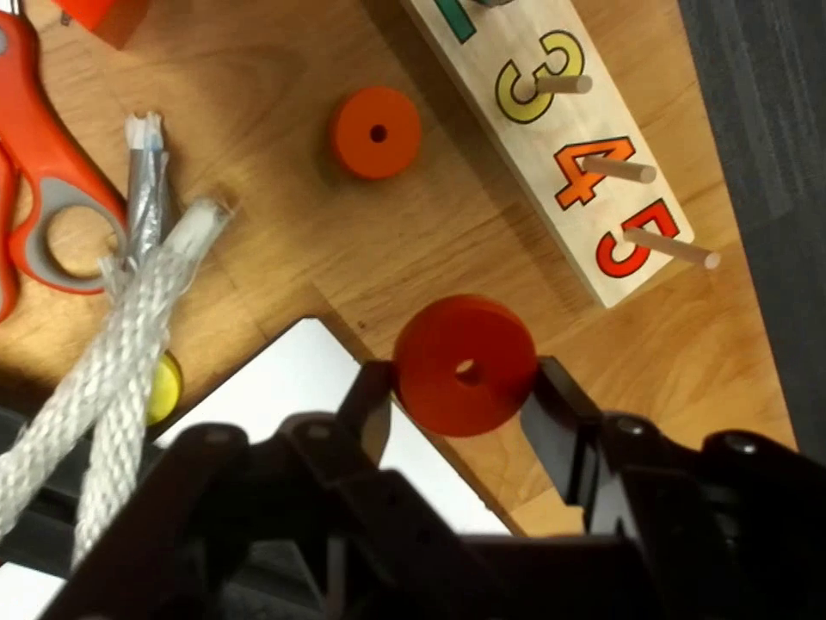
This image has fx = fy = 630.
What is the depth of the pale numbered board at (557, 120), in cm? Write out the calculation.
Real size ≈ 5.7 cm
Opposite edges: (501, 157), (614, 84)
Size in pixels = √((614 − 501)² + (157 − 84)²) = 135 px
Distance from the camera = focal length × real size / size in pixels = 630 × 5.7 / 135 = 26.6 cm
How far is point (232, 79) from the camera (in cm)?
25.0
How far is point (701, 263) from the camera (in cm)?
24.6
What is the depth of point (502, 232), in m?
0.292
